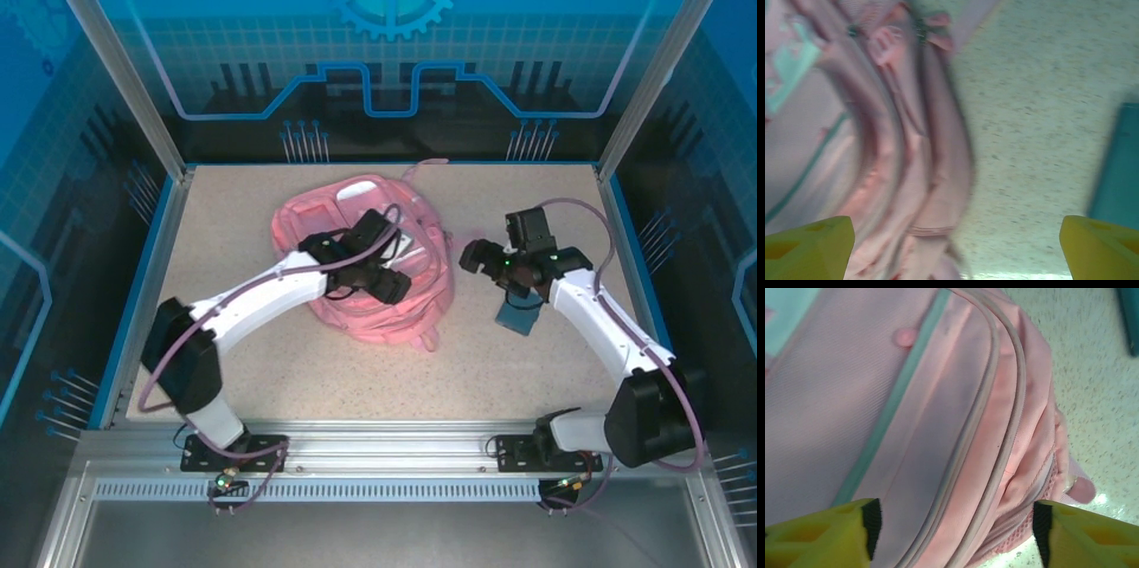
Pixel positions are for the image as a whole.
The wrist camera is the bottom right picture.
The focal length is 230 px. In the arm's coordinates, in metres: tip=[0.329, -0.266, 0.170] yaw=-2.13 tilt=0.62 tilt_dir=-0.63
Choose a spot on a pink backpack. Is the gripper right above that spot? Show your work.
Pink backpack: pixel (940, 404)
Where the gripper would land: (951, 492)
Gap right in the image ≈ -0.007 m
Gap up in the image ≈ 0.057 m
Image right, in the arm's axes = (cos(yaw), sin(yaw)) = (cos(-2.13), sin(-2.13)) = (-0.531, -0.848)
Image up, in the arm's axes = (-sin(yaw), cos(yaw)) = (0.848, -0.531)
Move = gap right × image right + gap up × image up = -0.007 × (-0.531, -0.848) + 0.057 × (0.848, -0.531) = (0.052, -0.024) m
Goal = tip + move = (0.329, -0.266) + (0.052, -0.024) = (0.381, -0.290) m
Length of the move = √(0.052² + (-0.024)²) = 0.057 m
Lined up (within 0.02 m)? 0.057 ≥ 0.02, so no
